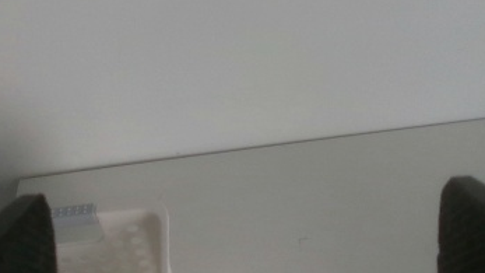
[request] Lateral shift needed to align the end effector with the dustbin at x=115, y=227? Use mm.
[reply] Left 92 mm.
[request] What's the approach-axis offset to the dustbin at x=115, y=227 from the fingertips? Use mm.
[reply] 302 mm.
